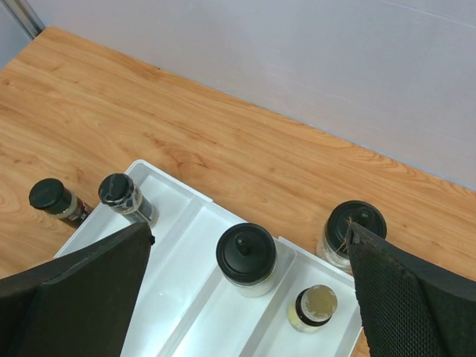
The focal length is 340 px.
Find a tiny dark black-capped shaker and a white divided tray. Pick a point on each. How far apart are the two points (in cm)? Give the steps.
Tiny dark black-capped shaker: pixel (52, 199), depth ≈ 39.2 cm
White divided tray: pixel (207, 332), depth ≈ 41.7 cm
Gap across the image ≈ 24.3 cm
Depth gap = 41.7 - 39.2 = 2.5 cm
Total distance = √(gap across the image² + depth gap²) = √(24.3² + 2.5²) = 24.4 cm
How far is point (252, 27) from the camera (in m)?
0.43
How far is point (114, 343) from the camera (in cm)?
11.5
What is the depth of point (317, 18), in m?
0.37
